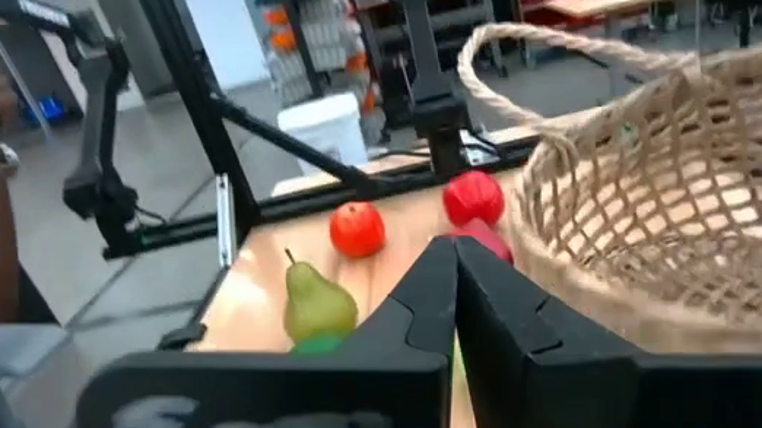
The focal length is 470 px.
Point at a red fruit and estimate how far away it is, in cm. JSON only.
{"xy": [355, 224], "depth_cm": 61.3}
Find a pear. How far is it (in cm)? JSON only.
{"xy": [320, 314], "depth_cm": 46.2}
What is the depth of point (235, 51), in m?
4.99
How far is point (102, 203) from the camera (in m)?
0.78
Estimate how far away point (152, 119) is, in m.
5.05
